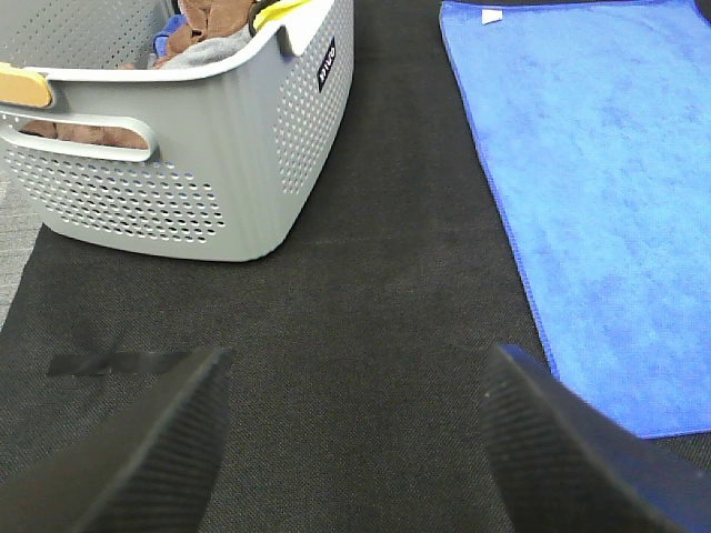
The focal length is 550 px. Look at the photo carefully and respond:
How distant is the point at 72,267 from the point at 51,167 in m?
0.10

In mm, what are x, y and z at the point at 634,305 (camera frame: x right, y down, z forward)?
(215, 49, 423)

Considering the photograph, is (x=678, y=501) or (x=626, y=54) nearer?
(x=678, y=501)

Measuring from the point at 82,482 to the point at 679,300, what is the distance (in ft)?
1.49

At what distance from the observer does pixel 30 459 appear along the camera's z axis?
36.2cm

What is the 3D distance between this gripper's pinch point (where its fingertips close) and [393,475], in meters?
0.25

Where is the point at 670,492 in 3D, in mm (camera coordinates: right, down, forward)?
(38, 30, 67)

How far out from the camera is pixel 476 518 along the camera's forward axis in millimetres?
329

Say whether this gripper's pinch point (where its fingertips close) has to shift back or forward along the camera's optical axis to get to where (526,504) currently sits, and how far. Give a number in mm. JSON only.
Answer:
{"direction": "back", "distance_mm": 23}

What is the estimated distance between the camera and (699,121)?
558 millimetres

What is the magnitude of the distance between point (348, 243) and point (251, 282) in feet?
0.29

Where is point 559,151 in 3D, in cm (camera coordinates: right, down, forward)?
(20.1, -8.9, 53.8)

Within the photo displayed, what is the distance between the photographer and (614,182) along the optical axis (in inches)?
19.96

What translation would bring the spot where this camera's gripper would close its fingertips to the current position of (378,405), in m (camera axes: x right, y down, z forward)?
(0.017, 0.081, 0.256)

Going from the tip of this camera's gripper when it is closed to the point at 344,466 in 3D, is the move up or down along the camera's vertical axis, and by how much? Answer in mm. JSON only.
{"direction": "down", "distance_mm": 111}

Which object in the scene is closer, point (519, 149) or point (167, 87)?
point (167, 87)

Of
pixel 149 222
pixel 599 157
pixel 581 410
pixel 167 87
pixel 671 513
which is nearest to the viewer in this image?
pixel 671 513

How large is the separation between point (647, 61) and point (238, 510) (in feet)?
2.03

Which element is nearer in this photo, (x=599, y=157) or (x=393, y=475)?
(x=393, y=475)

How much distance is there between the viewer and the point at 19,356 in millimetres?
414

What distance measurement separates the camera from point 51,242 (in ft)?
1.60

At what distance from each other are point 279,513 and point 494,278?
0.775 feet

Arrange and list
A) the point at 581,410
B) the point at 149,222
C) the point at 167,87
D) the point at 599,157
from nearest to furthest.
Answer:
the point at 581,410
the point at 167,87
the point at 149,222
the point at 599,157

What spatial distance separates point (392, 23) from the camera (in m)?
0.72

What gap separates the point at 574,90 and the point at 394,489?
462 millimetres

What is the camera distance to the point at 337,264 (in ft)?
1.51

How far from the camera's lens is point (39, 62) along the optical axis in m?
0.50
